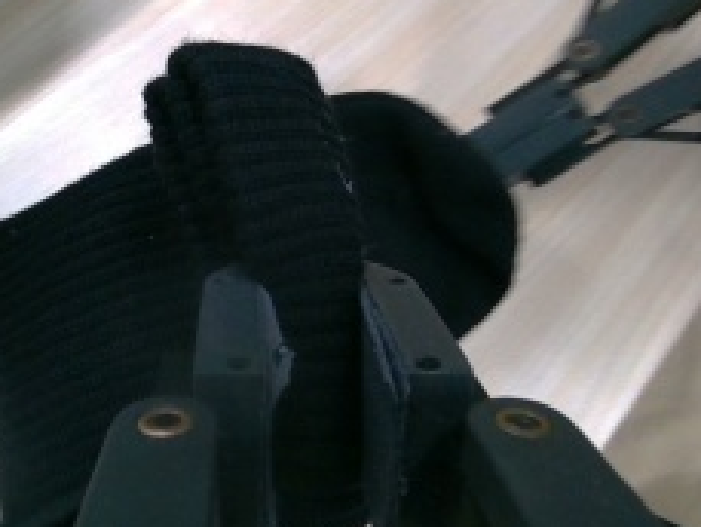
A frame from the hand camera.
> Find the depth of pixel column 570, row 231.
23 cm.
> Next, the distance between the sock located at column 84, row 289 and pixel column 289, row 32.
12 cm.
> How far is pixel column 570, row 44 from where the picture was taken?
19 cm.
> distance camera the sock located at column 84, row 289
13 cm.
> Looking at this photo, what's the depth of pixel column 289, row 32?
21 cm.
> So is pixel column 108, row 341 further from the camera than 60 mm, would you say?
Yep.
